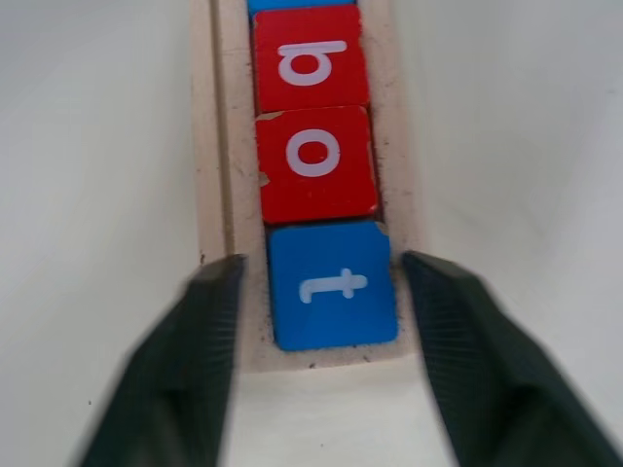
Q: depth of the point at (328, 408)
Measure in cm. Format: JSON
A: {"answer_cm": 10.4}
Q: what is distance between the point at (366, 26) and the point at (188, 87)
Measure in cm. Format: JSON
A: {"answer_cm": 5.5}
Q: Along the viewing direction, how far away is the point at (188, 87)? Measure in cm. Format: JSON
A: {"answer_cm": 11.7}
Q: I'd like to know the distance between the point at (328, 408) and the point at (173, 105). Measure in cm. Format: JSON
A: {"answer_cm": 9.9}
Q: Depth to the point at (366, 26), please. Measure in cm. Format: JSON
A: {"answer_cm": 10.5}
